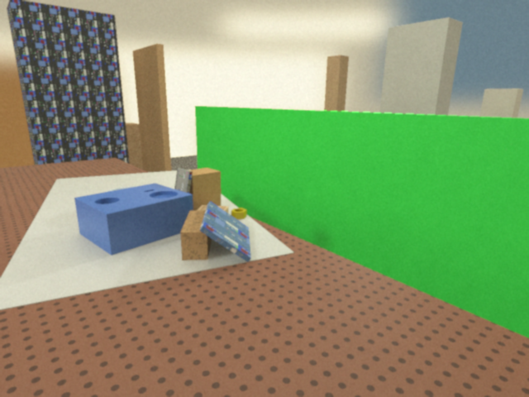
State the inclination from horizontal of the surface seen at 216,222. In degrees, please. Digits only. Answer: 37
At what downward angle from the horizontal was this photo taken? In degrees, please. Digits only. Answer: 16
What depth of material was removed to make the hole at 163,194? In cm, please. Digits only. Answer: 0.7
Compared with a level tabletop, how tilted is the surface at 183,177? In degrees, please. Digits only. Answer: 78
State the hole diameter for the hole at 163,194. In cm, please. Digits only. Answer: 4.5
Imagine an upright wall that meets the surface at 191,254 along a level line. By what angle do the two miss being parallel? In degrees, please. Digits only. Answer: 0
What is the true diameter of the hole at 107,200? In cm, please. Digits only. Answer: 3.5
